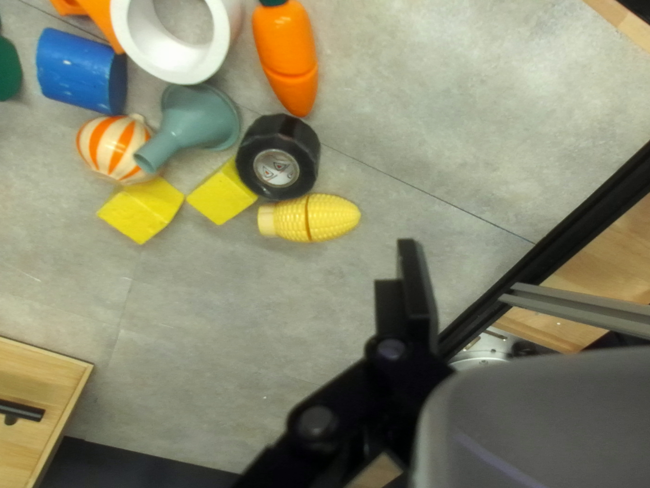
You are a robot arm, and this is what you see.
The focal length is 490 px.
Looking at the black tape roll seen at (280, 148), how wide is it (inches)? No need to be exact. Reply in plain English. Just about 2 inches.
